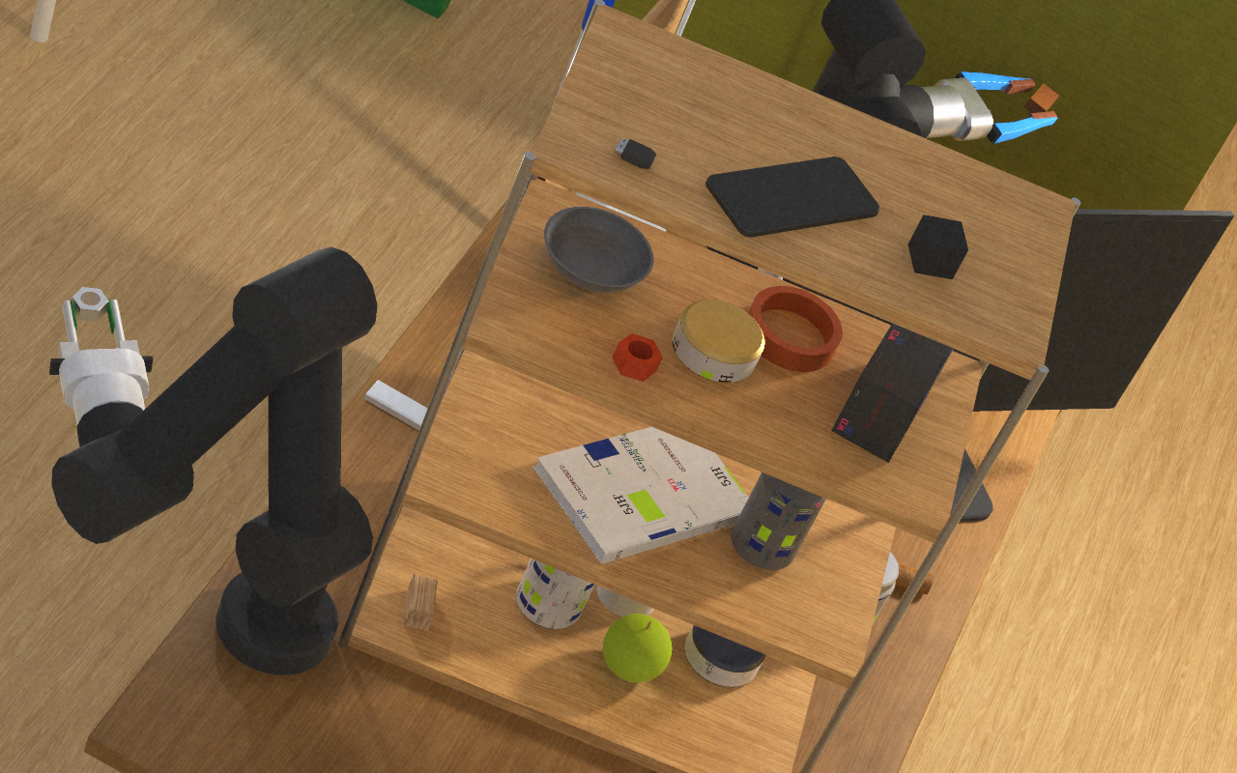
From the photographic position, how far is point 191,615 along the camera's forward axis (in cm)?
287.1

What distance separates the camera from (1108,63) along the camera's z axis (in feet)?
10.971

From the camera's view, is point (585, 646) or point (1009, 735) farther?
point (1009, 735)

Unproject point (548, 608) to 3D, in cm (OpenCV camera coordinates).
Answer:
(-7.4, 23.6, 295.9)

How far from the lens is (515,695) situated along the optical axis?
2.908m

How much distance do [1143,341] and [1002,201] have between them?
29.63 inches

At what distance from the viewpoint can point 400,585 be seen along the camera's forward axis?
2964 mm

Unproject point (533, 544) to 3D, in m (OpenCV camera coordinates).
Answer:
(-0.084, 0.156, 2.750)

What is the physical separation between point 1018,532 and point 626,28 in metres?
1.852

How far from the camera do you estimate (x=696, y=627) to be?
3007mm

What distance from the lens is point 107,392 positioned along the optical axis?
275.3cm

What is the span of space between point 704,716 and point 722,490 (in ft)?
0.876

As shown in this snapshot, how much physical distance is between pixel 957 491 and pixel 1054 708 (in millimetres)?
799

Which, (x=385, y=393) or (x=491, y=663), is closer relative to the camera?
(x=491, y=663)

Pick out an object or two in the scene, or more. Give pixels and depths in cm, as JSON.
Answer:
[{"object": "block", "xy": [937, 246], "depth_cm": 247.6}]

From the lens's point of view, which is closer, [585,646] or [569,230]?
[569,230]

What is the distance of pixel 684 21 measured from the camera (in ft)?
10.870

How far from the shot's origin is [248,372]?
263.9cm
